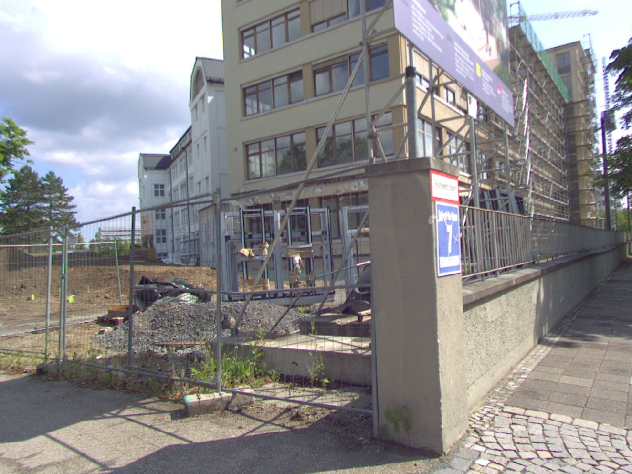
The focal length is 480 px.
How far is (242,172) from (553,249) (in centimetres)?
2579

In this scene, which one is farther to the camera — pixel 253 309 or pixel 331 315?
pixel 331 315

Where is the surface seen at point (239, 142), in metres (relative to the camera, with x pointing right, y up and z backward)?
(-5.13, 6.17, -32.07)

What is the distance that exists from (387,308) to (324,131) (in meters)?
3.41

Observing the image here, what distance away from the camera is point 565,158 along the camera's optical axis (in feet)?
222

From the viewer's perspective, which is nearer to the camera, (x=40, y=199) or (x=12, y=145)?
(x=12, y=145)

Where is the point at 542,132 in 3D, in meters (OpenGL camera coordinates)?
(26.57, 11.87, -55.61)

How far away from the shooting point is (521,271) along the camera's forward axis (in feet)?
19.7

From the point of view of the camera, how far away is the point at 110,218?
593 centimetres

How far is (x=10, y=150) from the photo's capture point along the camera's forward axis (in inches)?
962

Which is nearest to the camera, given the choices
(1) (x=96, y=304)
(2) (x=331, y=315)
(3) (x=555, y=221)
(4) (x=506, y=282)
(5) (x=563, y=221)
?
(4) (x=506, y=282)

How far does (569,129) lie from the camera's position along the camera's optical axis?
6766 centimetres

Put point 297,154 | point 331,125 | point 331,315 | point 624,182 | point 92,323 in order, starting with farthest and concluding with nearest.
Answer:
point 297,154
point 624,182
point 92,323
point 331,315
point 331,125

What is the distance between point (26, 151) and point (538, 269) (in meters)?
26.3

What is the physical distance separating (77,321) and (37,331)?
1.67 meters

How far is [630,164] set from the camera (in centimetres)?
2144

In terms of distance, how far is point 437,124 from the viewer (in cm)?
671

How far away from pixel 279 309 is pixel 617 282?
11.3 meters

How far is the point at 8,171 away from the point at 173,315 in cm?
2006

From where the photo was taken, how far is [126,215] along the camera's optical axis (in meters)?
5.72

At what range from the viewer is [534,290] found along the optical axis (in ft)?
19.9

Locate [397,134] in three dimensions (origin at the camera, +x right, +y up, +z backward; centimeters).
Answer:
(437, 533, -2552)

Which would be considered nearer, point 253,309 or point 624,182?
point 253,309
